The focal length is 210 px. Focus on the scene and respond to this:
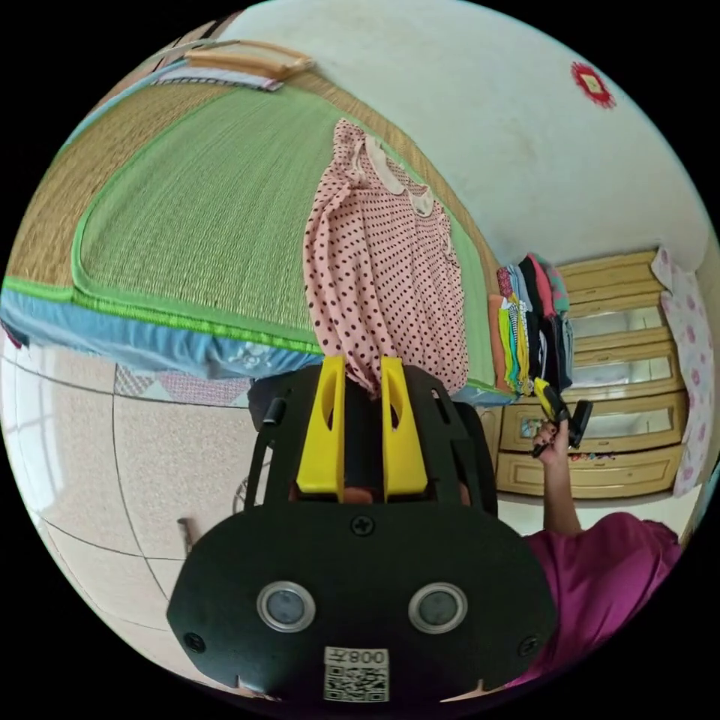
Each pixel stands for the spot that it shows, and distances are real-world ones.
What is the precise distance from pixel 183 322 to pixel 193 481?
2.516 ft

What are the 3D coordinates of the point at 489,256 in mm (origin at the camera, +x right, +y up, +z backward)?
(865, 760, -1188)

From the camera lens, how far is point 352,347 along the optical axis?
0.30 metres

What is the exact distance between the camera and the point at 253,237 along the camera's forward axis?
0.23 meters

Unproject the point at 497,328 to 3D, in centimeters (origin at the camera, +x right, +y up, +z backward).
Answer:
(64.0, 18.8, -88.4)

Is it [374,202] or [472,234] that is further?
[472,234]

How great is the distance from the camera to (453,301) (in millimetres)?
580

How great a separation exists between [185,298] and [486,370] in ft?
3.06

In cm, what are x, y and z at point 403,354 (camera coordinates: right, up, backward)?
(7.5, 2.5, -39.6)

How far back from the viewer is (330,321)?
0.960 ft

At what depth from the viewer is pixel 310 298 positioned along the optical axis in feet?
0.91

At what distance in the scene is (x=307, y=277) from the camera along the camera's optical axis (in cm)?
27.5

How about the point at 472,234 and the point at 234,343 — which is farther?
the point at 472,234

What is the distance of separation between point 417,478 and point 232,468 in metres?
0.90

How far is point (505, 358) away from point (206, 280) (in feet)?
3.55

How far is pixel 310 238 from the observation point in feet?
0.90

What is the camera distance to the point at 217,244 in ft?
0.65

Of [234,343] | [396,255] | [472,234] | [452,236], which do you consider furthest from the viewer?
[472,234]

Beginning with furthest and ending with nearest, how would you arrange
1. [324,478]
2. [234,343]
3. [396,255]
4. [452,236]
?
[452,236]
[396,255]
[234,343]
[324,478]

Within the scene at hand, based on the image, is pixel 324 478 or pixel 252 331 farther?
pixel 252 331

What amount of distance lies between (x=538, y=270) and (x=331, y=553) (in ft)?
5.60

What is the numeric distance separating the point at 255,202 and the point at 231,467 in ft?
2.85

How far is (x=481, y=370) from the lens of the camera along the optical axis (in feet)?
2.44
